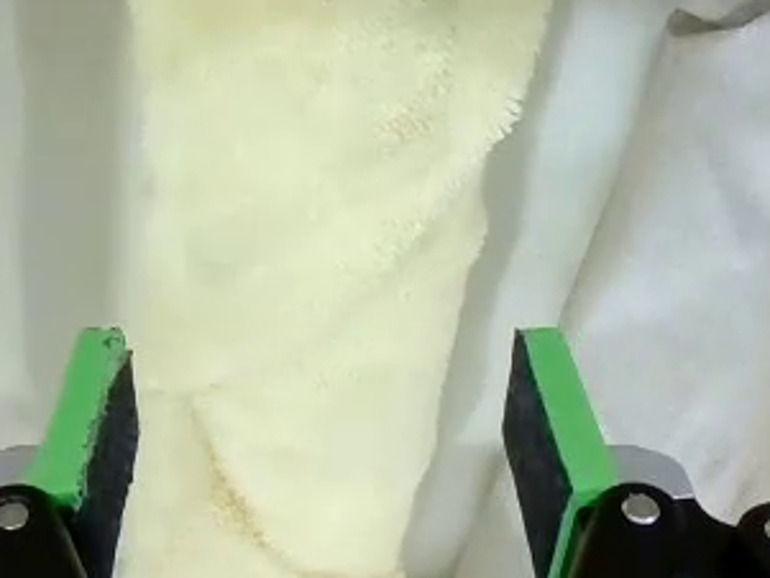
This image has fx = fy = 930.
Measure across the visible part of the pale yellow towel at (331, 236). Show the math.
Actual size ≈ 6.5 cm
Edge pixels: (132, 235), (482, 237)
Size in the image = √((482 − 132)² + (237 − 235)²) = 350 px
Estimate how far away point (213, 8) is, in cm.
13.9
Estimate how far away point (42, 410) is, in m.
0.262
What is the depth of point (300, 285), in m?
0.160
